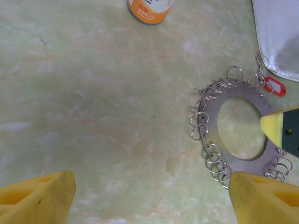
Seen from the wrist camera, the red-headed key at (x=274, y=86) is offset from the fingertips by 0.19 metres to the right.
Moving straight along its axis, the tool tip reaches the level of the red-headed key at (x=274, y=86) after 0.21 metres.
